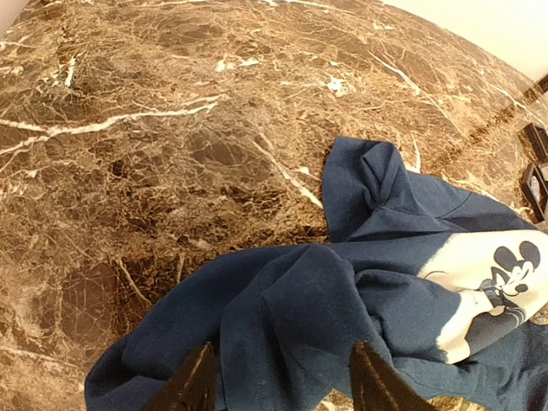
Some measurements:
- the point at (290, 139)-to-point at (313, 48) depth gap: 5 cm
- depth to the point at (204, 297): 15 cm
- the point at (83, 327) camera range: 16 cm
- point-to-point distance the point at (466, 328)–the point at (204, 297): 17 cm
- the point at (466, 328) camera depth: 16 cm
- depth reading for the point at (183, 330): 14 cm
